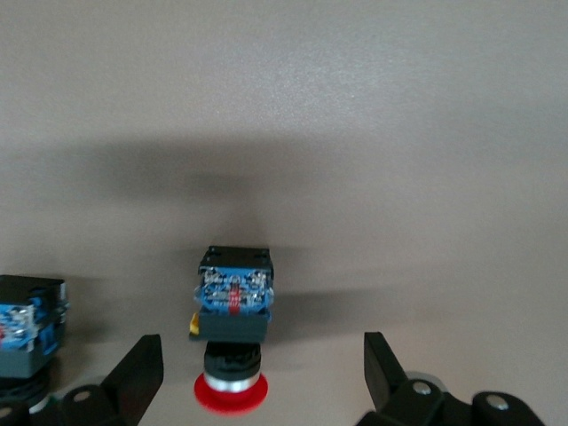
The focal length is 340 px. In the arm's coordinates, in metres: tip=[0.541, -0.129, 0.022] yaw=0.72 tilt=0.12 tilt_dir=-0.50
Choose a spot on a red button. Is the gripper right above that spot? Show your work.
Red button: at (232, 329)
Where the gripper would land: (263, 339)
Gap right in the image ≈ -0.013 m
Gap up in the image ≈ 0.013 m
Image right, in the arm's axes = (cos(yaw), sin(yaw)) = (cos(0.72), sin(0.72)) = (0.752, 0.659)
Image up, in the arm's axes = (-sin(yaw), cos(yaw)) = (-0.659, 0.752)
Move = gap right · image right + gap up · image up = -0.013 · (0.752, 0.659) + 0.013 · (-0.659, 0.752) = (-0.018, 0.001) m
Goal = tip + move = (0.541, -0.129) + (-0.018, 0.001) = (0.523, -0.128) m
Length of the move = √((-0.018)² + 0.001²) = 0.018 m
Lined up (within 0.02 m)? 0.018 < 0.02, so yes
